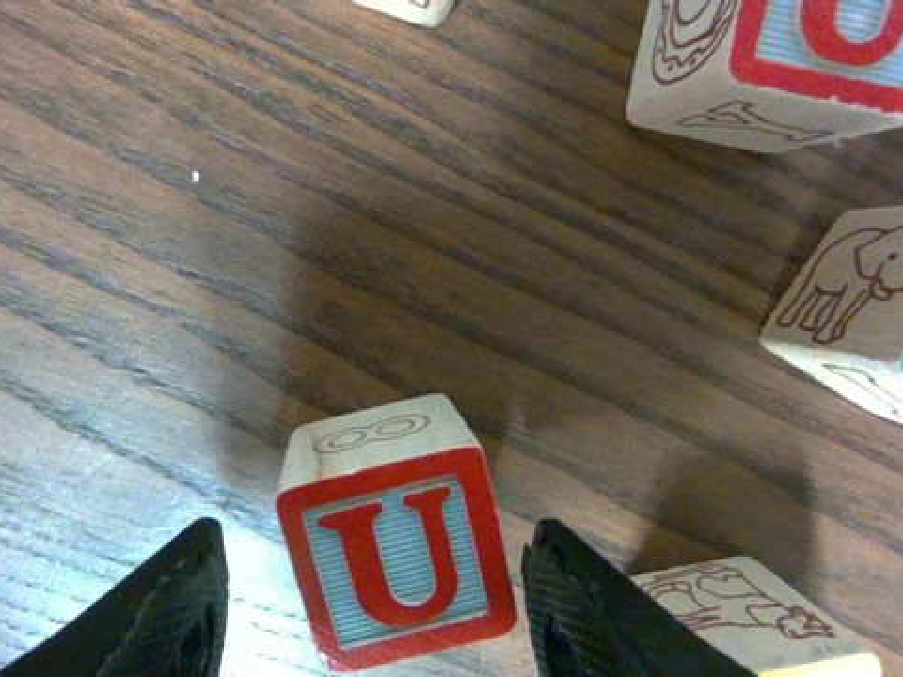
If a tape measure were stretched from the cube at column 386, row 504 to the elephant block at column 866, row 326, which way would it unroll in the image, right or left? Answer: right
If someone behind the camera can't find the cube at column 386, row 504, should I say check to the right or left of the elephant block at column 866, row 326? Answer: left
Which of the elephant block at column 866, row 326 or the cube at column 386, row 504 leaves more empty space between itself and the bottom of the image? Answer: the elephant block
